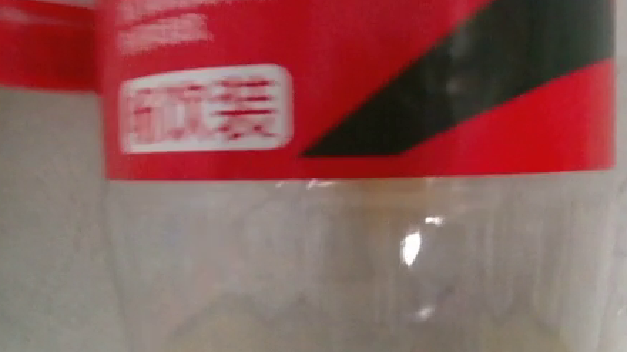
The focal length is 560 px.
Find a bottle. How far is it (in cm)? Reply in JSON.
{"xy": [358, 52], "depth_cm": 6.4}
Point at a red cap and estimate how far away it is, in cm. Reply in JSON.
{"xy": [13, 40], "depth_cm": 10.0}
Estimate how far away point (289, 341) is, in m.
0.12
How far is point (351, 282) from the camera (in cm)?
11.4
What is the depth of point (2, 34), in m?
0.10
